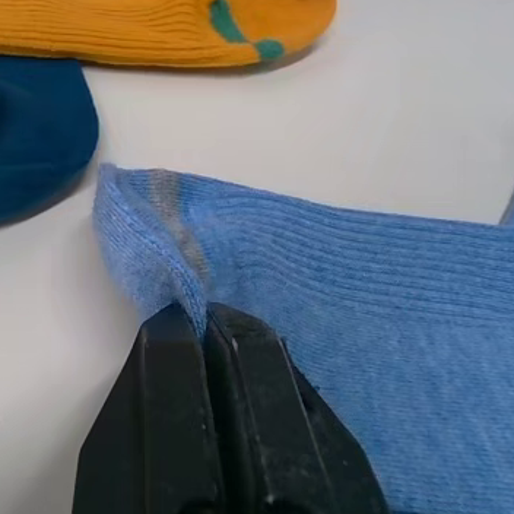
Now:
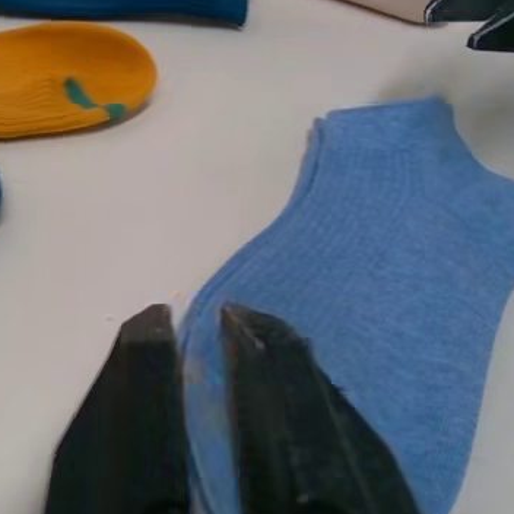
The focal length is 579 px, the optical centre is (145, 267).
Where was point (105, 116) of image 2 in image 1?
[255, 56]
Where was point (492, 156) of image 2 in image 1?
out of view
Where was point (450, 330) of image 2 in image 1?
out of view
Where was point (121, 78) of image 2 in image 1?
[287, 7]
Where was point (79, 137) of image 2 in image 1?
[215, 80]
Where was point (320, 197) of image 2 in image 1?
out of view
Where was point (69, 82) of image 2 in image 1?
[217, 3]
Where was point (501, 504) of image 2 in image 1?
out of view
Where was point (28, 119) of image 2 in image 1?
[153, 44]
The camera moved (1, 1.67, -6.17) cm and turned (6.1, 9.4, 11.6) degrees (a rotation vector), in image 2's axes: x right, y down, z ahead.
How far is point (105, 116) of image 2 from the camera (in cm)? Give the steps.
In image 1: (255, 56)
Lens distortion: small
Without the rotation = (255, 56) rotated by (-6.1, -9.4, -11.6) degrees = (121, 118)
Parallax in x = 121 - 105 = 16 px
Pixels from centre = 121 - 145 = -24 px
Depth = (focal length · move right - pixels from centre · move ahead) / parallax = (579 · 1 - (-24) · (-6.17)) / 16 = (579 - 148.08) / 16 = 430.92 / 16 = 26.9 cm
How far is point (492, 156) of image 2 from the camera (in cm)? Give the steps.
In image 1: out of view, so can't triangulate
Depth by eye ≈ 27.7 cm
